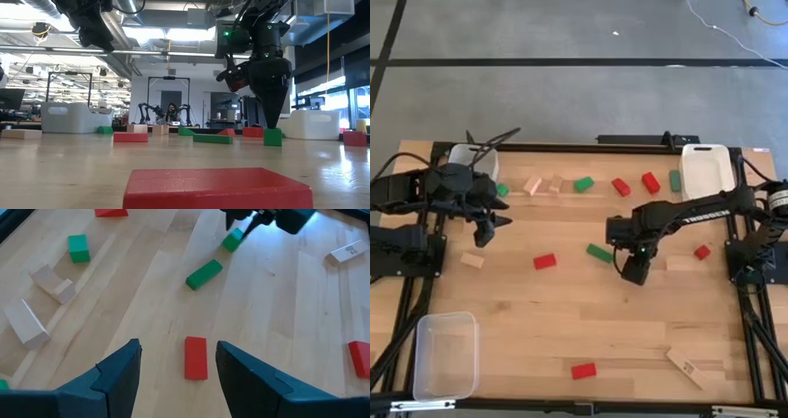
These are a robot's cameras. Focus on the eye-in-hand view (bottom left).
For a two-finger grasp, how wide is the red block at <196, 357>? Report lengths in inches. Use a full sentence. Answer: Measured across, the red block at <196, 357> comes to 1.3 in.
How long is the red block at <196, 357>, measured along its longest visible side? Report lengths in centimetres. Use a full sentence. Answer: In the real world, the longest dimension of the red block at <196, 357> is about 6.4 cm.
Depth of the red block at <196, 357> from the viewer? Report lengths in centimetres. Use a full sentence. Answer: The distance from the camera to the red block at <196, 357> is 31.9 cm.
